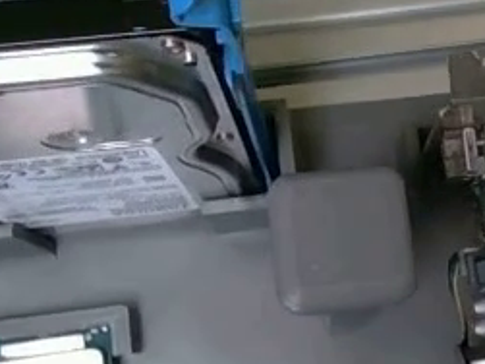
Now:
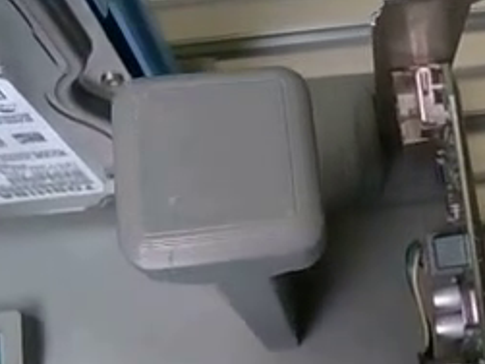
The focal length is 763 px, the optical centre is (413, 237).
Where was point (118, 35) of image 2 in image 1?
[239, 113]
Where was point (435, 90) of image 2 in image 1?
[478, 145]
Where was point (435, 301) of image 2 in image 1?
[475, 307]
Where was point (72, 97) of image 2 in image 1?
[196, 153]
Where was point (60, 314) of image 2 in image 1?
[155, 304]
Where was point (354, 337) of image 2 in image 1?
[397, 324]
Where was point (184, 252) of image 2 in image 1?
[325, 302]
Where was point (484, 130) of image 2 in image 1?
out of view
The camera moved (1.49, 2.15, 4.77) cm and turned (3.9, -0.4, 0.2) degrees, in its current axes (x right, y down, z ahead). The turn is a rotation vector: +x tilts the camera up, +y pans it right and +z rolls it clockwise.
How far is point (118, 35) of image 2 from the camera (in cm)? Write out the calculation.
In image 1: (239, 113)
Lens distortion: small
With the camera's turn undone = (239, 113) rotated by (-3.9, 0.4, -0.2) degrees = (246, 167)
Disparity in y = 167 - 35 = 132 px
Pixels from centre = 167 - 237 = -70 px
Depth = (focal length * move down - pixels from centre * move ahead) / disparity = (763 * 2.15 - (-70) * 4.77) / 132 = (1640.45 - (-333.9)) / 132 = 1974.35 / 132 = 15.0 cm
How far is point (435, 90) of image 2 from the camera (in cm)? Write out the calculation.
In image 1: (478, 145)
Lens distortion: small
With the camera's turn undone = (478, 145) rotated by (-3.9, 0.4, -0.2) degrees = (483, 197)
Disparity in y = 197 - 90 = 107 px
Pixels from centre = 197 - 237 = -40 px
Depth = (focal length * move down - pixels from centre * move ahead) / disparity = (763 * 2.15 - (-40) * 4.77) / 107 = (1640.45 - (-190.8)) / 107 = 1831.25 / 107 = 17.1 cm
